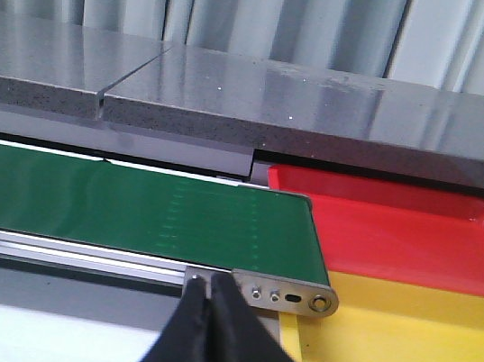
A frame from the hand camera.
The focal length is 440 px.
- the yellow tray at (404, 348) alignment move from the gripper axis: 163 mm to the right and 184 mm down.
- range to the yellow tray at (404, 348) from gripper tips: 317 mm.
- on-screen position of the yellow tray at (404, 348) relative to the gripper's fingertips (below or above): Below.
